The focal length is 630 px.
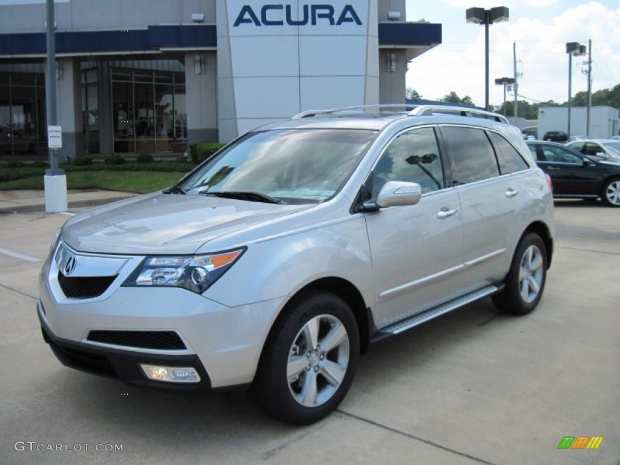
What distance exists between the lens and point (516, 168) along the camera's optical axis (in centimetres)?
594

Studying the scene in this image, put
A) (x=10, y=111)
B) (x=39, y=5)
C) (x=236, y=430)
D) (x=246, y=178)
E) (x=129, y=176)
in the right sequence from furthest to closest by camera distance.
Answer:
(x=10, y=111), (x=39, y=5), (x=129, y=176), (x=246, y=178), (x=236, y=430)

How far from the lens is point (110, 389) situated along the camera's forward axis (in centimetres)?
425

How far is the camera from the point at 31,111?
31781 mm

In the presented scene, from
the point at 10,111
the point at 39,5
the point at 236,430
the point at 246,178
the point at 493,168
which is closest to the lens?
the point at 236,430

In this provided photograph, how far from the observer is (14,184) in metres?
18.2

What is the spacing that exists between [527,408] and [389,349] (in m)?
1.32

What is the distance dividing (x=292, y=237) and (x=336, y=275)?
372 mm

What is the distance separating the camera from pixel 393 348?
508cm

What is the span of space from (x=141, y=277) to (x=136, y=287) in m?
0.06

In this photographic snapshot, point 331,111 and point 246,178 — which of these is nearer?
point 246,178

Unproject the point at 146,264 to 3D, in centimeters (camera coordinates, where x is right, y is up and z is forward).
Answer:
(-86, -17, 332)

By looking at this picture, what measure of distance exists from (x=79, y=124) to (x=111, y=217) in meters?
23.0

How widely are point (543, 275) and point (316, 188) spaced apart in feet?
10.0

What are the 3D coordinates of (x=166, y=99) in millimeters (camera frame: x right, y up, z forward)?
(-6987, 6484, 30531)

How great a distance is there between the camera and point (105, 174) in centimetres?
1967

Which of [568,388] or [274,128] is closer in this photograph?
[568,388]

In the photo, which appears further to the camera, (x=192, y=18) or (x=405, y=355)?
(x=192, y=18)

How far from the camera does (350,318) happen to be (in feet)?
12.7

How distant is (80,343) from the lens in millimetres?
3414

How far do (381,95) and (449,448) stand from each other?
68.8 feet

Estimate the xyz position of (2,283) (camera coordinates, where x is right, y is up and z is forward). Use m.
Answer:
(-3.60, -0.59, 7.32)

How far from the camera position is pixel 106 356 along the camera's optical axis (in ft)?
10.9
